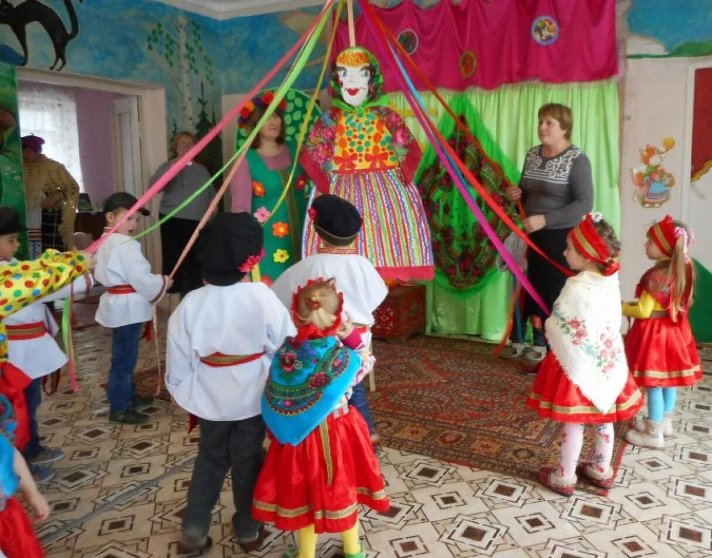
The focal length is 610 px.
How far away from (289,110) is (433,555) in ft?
9.28

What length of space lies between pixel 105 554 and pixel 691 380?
258cm

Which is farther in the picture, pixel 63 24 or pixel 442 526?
pixel 63 24

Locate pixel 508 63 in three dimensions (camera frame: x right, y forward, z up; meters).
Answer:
(1.10, 4.39, 1.55)

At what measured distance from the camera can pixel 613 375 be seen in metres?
2.36

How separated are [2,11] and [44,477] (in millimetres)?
3556

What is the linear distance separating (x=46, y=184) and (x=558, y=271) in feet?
14.1

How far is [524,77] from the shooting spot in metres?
4.38

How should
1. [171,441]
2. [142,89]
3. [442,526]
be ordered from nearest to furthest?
[442,526], [171,441], [142,89]

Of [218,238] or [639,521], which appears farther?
[639,521]

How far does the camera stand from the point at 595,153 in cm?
429

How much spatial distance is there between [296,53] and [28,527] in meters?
5.37

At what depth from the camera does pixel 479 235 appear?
15.5 feet

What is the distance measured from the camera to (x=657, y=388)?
2.86 metres

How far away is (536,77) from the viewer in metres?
4.33

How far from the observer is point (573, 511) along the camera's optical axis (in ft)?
7.75

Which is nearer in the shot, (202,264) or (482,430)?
(202,264)

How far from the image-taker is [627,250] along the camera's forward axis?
4.50m

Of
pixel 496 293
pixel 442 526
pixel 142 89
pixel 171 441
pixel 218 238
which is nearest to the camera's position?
pixel 218 238

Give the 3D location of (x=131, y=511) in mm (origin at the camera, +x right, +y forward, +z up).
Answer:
(-893, 2428, -927)

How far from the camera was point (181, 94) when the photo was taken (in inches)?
232

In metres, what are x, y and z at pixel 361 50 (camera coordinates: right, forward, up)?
(0.03, 3.55, 1.33)

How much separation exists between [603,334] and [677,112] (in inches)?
106
